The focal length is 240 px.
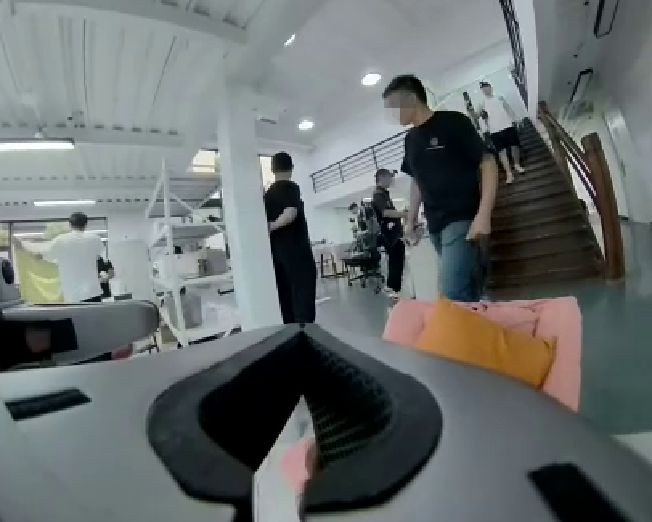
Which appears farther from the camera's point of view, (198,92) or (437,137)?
(198,92)

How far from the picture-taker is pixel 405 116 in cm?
107.5

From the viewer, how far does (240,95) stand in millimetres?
1613

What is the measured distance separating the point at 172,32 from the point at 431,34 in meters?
6.093

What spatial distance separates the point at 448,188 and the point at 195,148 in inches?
118.19

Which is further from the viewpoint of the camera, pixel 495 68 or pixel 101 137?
pixel 495 68

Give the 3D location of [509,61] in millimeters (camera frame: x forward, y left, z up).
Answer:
(3958, -4807, 4618)

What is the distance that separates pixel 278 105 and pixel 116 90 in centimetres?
489.5

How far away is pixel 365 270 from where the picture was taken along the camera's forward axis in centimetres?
432.3

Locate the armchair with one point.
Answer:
(561, 336)

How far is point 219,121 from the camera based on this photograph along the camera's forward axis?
1.646m

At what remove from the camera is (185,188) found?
2029mm

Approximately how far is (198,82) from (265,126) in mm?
5057

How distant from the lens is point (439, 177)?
107.6cm

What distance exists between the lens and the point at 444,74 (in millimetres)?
5192

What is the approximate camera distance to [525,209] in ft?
8.866

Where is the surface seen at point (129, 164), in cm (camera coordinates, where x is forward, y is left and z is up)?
(312.1, 335.1, 148.7)

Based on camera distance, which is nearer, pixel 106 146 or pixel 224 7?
pixel 224 7
